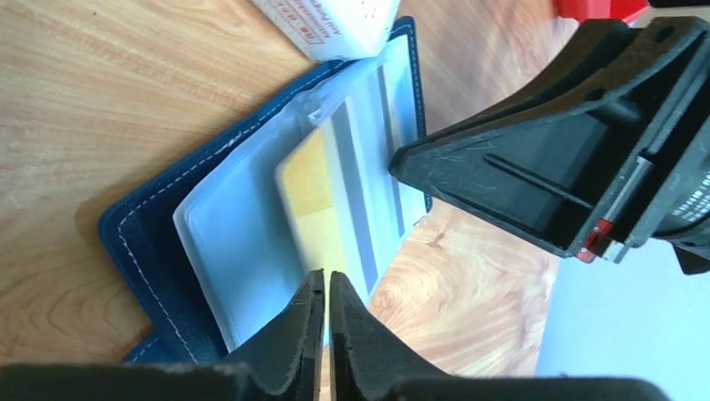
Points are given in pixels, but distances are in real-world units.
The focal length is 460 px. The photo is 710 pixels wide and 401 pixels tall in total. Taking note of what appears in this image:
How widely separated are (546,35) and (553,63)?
0.240 m

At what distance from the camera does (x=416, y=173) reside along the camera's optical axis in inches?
7.47

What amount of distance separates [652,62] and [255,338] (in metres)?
0.176

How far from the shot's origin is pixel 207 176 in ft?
0.424

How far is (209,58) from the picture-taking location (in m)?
0.131

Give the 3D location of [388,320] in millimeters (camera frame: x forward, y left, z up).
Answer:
(253, -18, -67)

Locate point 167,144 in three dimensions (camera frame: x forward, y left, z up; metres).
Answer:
(0.123, 0.051, 0.015)

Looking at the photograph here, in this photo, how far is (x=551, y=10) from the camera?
432 mm

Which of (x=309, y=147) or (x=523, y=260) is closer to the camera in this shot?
(x=309, y=147)

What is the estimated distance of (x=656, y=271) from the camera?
688 mm

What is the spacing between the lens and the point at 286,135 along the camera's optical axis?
15.2 cm

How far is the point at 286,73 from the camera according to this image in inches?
6.25

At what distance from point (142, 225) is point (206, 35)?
0.183 ft

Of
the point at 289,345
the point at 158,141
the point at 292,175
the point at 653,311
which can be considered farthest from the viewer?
the point at 653,311

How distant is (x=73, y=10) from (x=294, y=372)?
0.091m

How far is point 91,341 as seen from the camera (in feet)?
0.367

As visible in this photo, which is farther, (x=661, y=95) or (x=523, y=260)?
(x=523, y=260)
